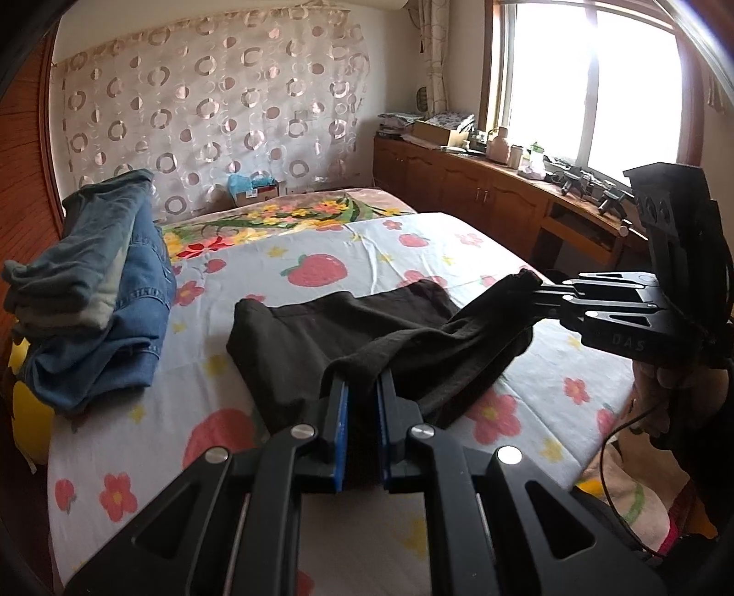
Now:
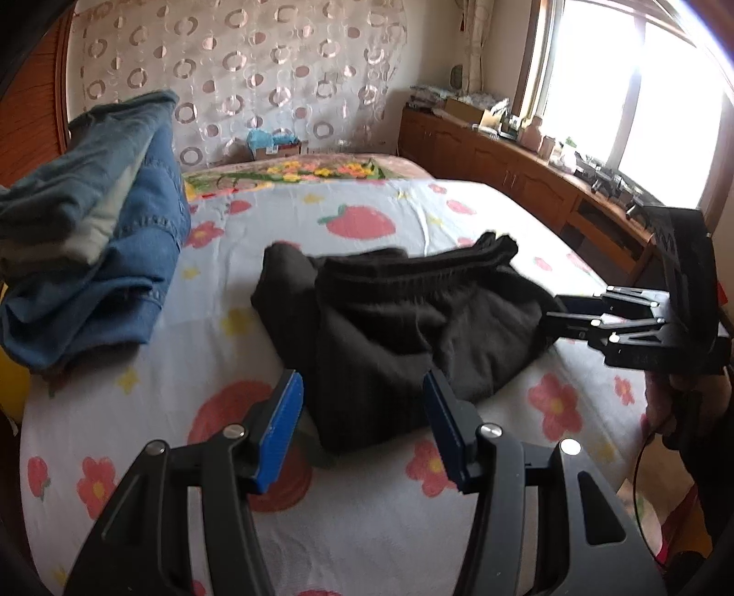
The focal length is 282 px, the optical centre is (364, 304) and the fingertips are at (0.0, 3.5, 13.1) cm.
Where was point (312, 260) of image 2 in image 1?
[273, 310]
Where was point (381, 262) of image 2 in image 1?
[327, 307]
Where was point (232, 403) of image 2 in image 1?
[215, 426]
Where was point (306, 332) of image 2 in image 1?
[264, 370]
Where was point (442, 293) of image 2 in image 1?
[383, 326]
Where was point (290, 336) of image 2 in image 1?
[254, 374]
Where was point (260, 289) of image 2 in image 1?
[232, 338]
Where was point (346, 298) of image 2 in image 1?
[299, 340]
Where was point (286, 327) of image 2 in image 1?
[251, 367]
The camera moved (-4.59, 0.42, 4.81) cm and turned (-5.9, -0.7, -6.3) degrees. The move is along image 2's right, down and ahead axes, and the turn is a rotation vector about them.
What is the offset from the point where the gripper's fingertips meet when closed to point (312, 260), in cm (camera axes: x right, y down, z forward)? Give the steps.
Match in image 1: (273, 310)
Lens distortion: too large to triangulate
Depth ≈ 22.4 cm
Right of the camera = (x − centre x) × depth ÷ focal length = (312 − 364) × 22.4 ÷ 282 = -4.1 cm
Down from the camera = (y − centre y) × depth ÷ focal length = (260 − 304) × 22.4 ÷ 282 = -3.5 cm
Offset = (right, down, depth) − fingertips = (-4.1, -3.5, 22.4) − (0.0, 3.5, 13.1) = (-4.1, -7.0, 9.3) cm
Between the fingers? no
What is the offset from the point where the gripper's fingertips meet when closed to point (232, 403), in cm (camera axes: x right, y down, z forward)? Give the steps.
Match in image 1: (215, 426)
Lens distortion: too large to triangulate
Depth ≈ 14.6 cm
Right of the camera ≈ -7.8 cm
Down from the camera ≈ 5.9 cm
Offset = (right, down, depth) − fingertips = (-7.8, 5.9, 14.6) − (0.0, 3.5, 13.1) = (-7.8, 2.4, 1.5) cm
Between the fingers? no
